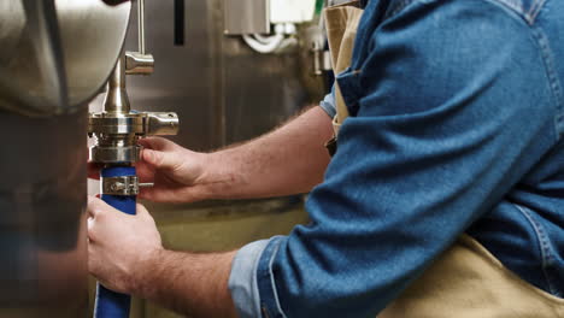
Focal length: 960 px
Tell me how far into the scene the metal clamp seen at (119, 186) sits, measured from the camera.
~1.026 m
